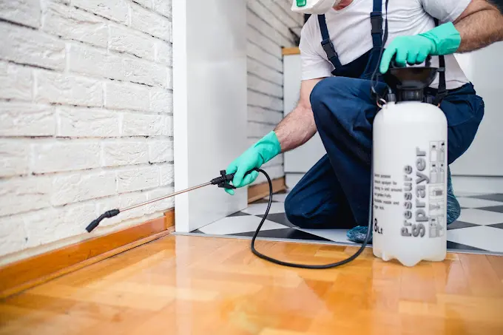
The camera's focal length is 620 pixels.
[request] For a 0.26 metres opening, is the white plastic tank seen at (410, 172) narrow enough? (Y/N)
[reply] Y
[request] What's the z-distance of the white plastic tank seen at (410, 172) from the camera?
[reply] Roughly 1.63 metres
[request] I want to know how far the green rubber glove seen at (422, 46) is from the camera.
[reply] Roughly 1.72 metres
